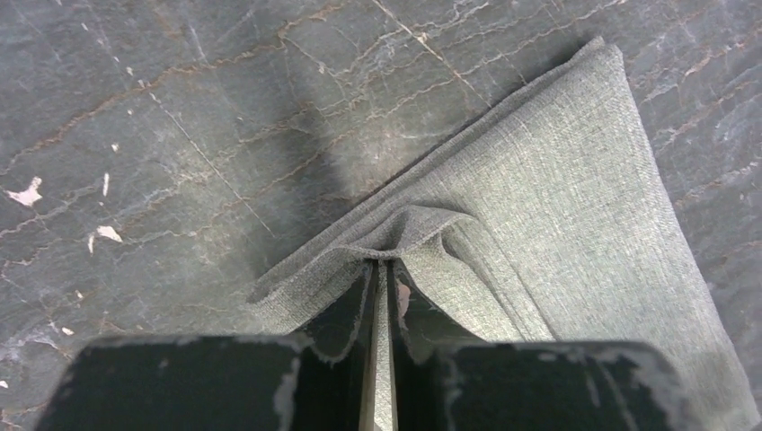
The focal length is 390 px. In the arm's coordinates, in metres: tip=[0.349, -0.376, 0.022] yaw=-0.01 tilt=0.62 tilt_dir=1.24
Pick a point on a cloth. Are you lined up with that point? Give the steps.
Cloth: pixel (527, 224)
Spot straight below the gripper: (378, 258)
Error right in the image ~ 0.065 m
Error up in the image ~ 0.009 m
Image right, in the arm's axes = (cos(yaw), sin(yaw)) = (cos(-0.01), sin(-0.01)) = (1.000, -0.010)
Image up, in the arm's axes = (-sin(yaw), cos(yaw)) = (0.010, 1.000)
Move = error right * image right + error up * image up = 0.065 * (1.000, -0.010) + 0.009 * (0.010, 1.000) = (0.065, 0.008) m
Goal = tip + move = (0.349, -0.376) + (0.065, 0.008) = (0.414, -0.368) m
Length of the move = sqrt(0.065**2 + 0.008**2) = 0.065 m
Lined up (within 0.02 m)? 0.065 >= 0.02, so no
